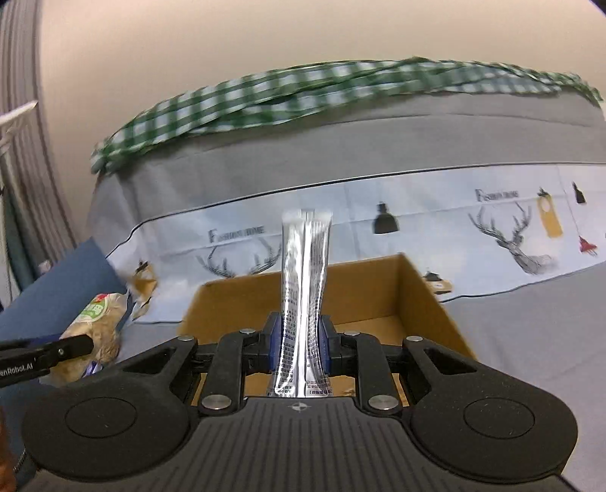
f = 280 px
[INFO] pixel (64, 233) depth from viewpoint: 79.0 centimeters
[INFO] depth to the box at (428, 303): 28.1 centimeters
[INFO] the slim silver sachet at (305, 288) to the box at (428, 303) straight line: 19.1 centimeters
[INFO] the slim silver sachet at (305, 288) depth: 15.0 centimeters
